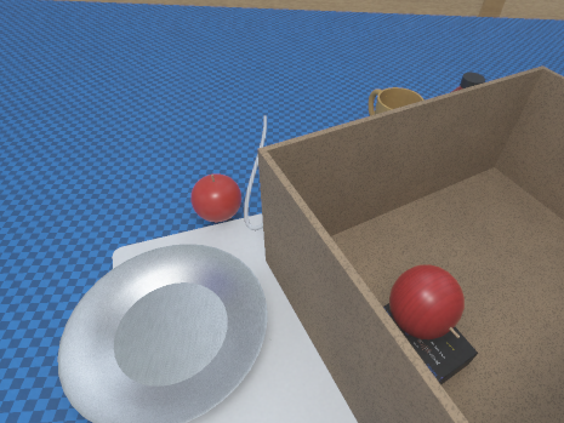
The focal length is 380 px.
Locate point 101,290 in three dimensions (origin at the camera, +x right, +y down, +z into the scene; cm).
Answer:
(-18.6, 8.2, 42.4)

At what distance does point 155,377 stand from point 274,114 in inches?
18.00

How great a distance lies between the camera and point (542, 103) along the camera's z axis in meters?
0.465

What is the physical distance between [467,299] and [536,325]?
7.5cm

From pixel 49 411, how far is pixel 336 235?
12.98 inches

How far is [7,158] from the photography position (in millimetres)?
600

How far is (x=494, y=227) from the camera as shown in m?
0.489

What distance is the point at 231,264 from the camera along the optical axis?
0.442 m

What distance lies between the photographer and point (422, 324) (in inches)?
12.57

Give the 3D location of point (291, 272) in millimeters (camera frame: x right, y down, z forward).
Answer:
(10, 59, 375)

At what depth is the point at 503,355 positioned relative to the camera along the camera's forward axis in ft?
1.227

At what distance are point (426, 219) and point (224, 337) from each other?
29.5cm

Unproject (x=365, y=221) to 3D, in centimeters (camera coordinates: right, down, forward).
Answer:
(11.2, 1.3, 49.9)

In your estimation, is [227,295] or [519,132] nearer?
[227,295]

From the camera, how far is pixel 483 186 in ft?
1.781

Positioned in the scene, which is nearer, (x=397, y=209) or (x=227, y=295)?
(x=227, y=295)

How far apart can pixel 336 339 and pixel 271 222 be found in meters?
0.128

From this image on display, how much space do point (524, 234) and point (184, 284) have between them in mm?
435

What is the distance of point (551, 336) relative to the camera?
0.385 m

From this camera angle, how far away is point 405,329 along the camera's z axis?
336 millimetres
